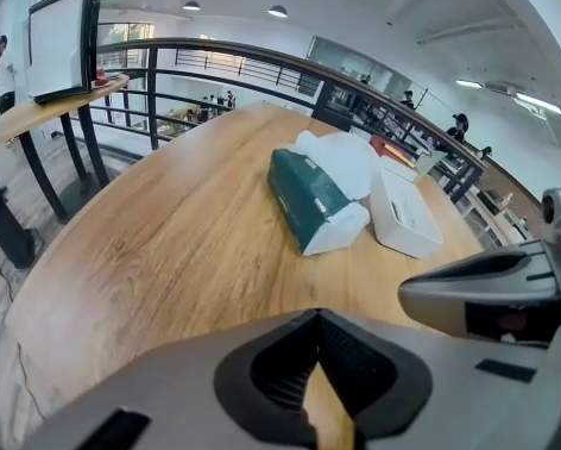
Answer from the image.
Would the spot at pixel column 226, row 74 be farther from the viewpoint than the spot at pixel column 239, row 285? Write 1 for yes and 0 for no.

1

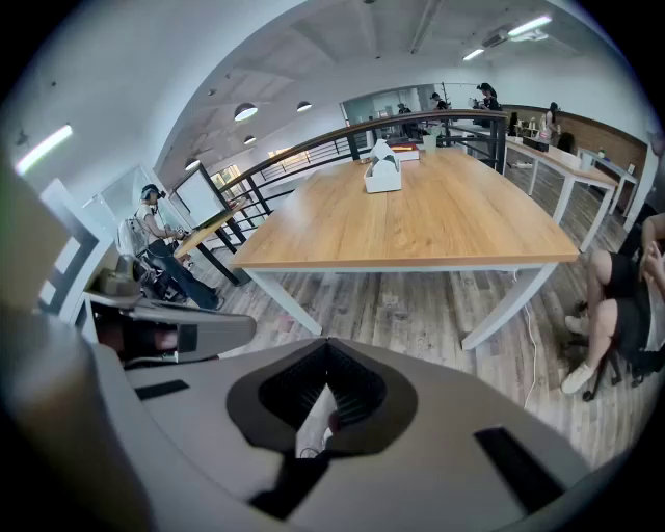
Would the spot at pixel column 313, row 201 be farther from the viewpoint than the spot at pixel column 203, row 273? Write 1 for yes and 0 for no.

0

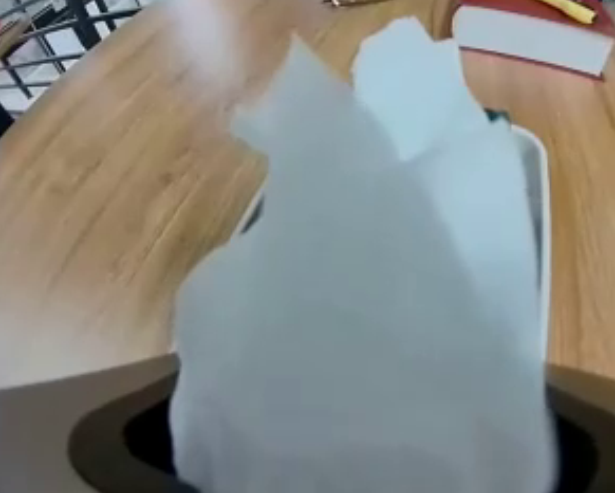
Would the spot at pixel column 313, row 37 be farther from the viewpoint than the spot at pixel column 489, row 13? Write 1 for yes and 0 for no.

1

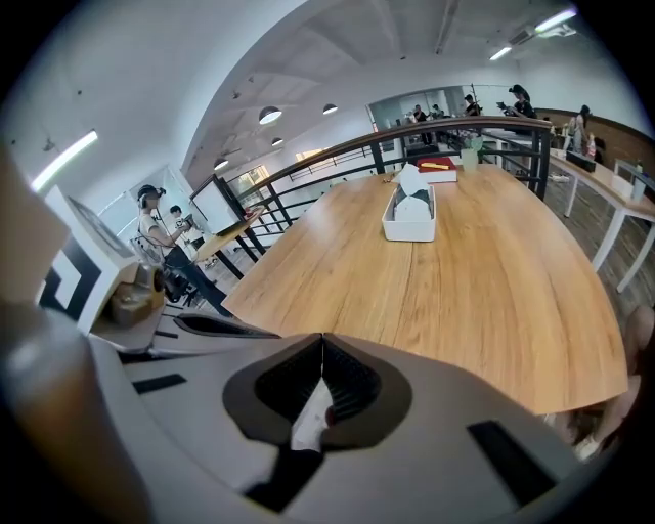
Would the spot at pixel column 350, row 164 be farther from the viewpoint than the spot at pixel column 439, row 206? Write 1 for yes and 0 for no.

1

